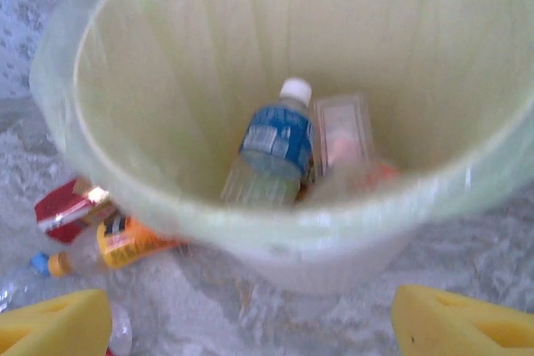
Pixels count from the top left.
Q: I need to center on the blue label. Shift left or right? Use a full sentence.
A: In the photo, the blue label is found to the right of the gripper.
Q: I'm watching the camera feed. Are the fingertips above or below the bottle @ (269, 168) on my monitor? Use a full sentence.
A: The fingertips appear below the bottle @ (269, 168) in the image.
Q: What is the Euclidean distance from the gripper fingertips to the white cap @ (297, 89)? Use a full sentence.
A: The Euclidean distance from the gripper fingertips to the white cap @ (297, 89) is 27.1 cm.
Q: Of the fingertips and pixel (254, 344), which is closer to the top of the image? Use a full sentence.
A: The fingertips are closer to the top edge than pixel (254, 344).
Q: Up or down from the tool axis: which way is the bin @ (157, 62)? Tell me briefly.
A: Move the gripper up.
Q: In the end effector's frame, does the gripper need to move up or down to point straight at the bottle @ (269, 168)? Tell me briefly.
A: Move the gripper down.
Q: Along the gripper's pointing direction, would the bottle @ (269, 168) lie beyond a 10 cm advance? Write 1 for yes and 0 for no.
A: 1
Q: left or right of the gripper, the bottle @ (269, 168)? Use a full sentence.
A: Relative to my fingers, the bottle @ (269, 168) is on my right.
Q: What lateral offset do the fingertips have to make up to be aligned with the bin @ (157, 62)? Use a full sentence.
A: For the fingers to line up with the bin, the hand should shift 7.5 cm left.
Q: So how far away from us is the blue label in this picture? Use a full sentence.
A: The distance from the camera to the blue label is 30.5 cm.
